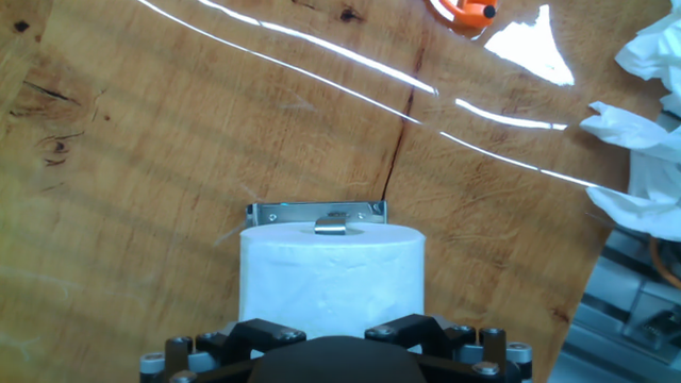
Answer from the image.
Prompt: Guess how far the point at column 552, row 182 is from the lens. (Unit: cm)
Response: 36.4 cm

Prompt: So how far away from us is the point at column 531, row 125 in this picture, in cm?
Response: 36.4 cm

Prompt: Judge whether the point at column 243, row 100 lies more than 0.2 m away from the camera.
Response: yes

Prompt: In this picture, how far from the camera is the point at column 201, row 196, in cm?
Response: 35.1 cm

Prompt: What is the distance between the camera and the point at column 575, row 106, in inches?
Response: 14.4 in

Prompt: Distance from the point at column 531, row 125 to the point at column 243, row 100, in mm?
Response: 216 mm

